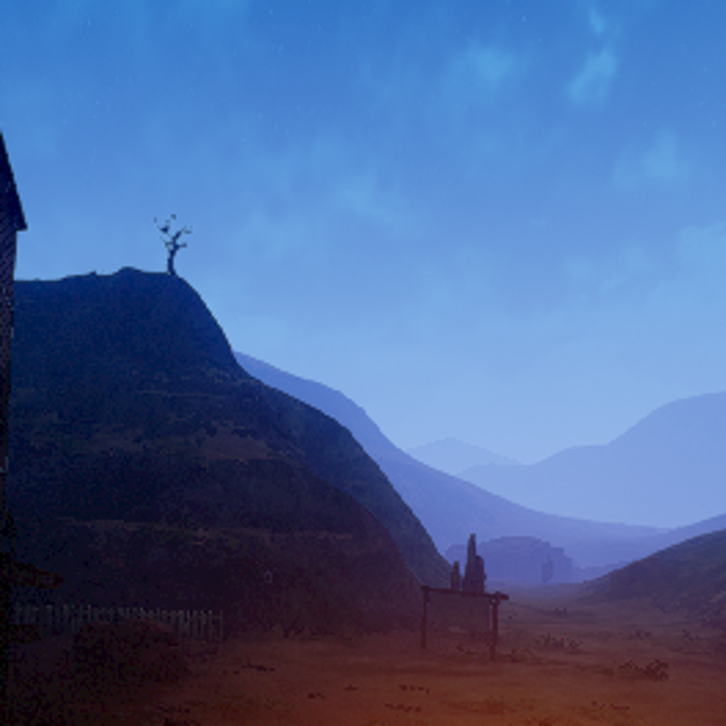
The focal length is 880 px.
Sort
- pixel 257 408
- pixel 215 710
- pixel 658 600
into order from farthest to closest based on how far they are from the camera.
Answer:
pixel 658 600 > pixel 257 408 > pixel 215 710

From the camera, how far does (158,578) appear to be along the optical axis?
97.6 ft

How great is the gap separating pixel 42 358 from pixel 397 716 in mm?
39943

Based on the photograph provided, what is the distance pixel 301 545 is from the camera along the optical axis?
33.8 metres

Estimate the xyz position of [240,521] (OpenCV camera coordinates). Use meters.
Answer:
(-4.91, 6.40, 35.16)

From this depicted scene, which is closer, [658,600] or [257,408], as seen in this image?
[257,408]

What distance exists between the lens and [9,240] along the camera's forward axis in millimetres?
20277

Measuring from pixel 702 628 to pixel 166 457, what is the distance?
87.7 feet

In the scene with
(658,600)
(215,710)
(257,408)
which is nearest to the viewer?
(215,710)

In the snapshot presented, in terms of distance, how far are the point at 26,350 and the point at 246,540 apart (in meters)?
26.4

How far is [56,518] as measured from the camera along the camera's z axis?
34.2m

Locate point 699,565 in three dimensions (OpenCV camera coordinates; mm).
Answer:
(20851, 13393, 60610)

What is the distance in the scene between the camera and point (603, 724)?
64.3 feet

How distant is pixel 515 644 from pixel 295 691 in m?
16.2

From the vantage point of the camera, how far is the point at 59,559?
29.8 metres

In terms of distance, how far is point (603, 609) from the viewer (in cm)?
5626

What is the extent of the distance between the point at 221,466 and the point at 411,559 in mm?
20576

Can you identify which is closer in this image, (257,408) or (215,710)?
(215,710)

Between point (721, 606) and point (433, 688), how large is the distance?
98.8ft

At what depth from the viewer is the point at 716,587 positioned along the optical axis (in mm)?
53027

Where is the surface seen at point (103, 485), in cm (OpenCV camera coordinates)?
(-1103, 512, 3625)

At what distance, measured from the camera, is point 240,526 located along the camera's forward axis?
1370 inches
